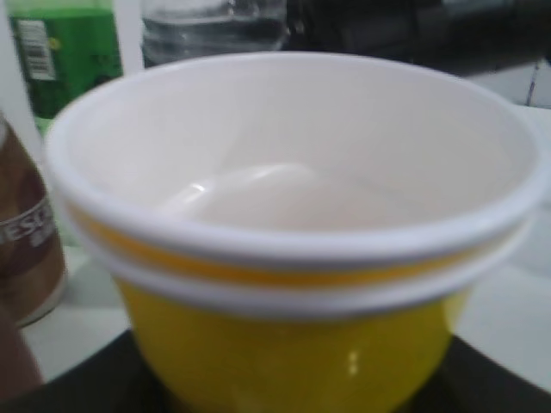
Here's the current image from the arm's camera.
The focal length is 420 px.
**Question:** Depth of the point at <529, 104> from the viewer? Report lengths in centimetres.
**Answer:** It's roughly 62.8cm from the lens.

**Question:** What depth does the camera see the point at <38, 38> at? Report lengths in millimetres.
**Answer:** That's 245mm.

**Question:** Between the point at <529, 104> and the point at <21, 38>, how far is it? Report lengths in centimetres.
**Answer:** Somewhere around 64.5cm.

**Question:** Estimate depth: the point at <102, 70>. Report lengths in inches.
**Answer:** About 10.4in from the camera.

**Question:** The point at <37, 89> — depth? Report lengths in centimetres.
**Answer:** Depth: 25.8cm.

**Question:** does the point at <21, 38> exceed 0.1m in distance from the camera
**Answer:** yes

